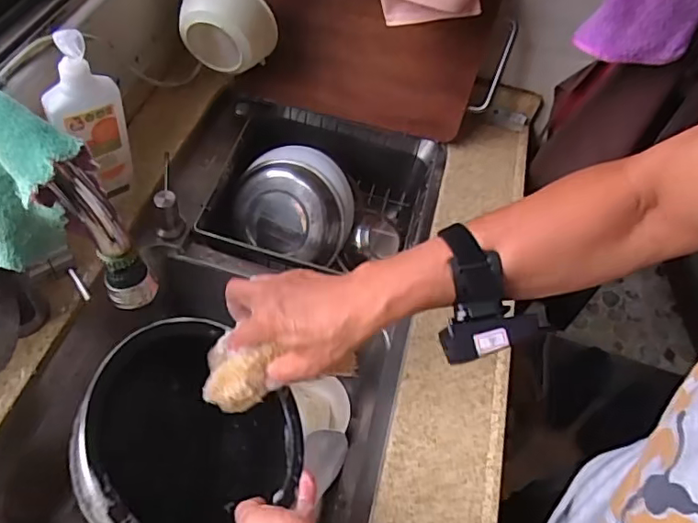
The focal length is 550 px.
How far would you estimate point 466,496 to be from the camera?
0.580 m

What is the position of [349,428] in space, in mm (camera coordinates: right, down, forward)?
(-4, 219, 753)

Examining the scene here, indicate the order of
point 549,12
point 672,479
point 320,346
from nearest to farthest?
point 672,479
point 320,346
point 549,12

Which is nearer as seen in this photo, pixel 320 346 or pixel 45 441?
pixel 320 346

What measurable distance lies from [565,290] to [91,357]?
0.521 meters

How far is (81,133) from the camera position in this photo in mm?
582

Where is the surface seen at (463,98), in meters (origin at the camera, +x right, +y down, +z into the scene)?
(0.159, -0.235, 0.807)

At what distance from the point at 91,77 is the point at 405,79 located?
1.438 feet

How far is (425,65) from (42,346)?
0.621 metres

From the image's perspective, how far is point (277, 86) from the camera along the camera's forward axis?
0.832 metres

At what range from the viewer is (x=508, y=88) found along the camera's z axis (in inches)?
34.44

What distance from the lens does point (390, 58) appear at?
2.614 ft

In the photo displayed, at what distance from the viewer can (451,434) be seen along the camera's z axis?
2.010 ft

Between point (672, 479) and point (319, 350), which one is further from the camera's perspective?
point (319, 350)

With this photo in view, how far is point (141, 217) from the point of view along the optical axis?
0.718 m

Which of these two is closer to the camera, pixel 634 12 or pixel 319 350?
pixel 319 350

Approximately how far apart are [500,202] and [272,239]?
13.61 inches

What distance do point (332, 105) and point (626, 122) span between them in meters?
0.386

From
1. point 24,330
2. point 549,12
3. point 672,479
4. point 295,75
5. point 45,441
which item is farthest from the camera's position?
point 295,75

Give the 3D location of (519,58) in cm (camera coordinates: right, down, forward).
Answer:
(25.2, -31.0, 86.0)

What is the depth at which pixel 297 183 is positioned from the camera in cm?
79.2

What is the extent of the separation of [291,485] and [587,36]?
1.827ft

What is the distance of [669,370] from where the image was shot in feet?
5.317
